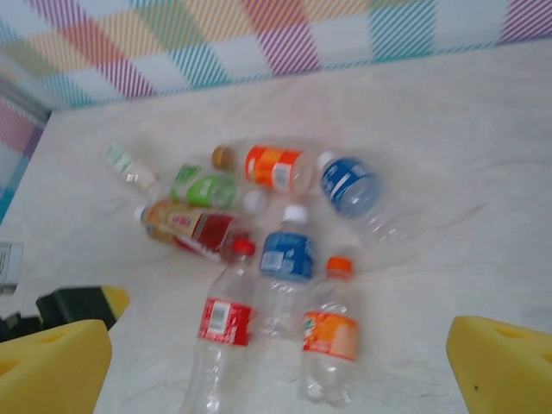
[request] If y increases upward from the bottom of the image, is the y of the orange-label bottle at pixel [330, 334] minus the y of the white cap at pixel [296, 213] positive or negative?
[reply] negative
[request] Which direction, right or left in the image, do you nudge the red cap at pixel [242, 246] to move it farther from the orange-label bottle at pixel [330, 334]?
[reply] left
[request] Which of the orange-label bottle at pixel [330, 334] or the red cap at pixel [242, 246] would come nearer the other if slid leftward in the camera's view?
[reply] the orange-label bottle
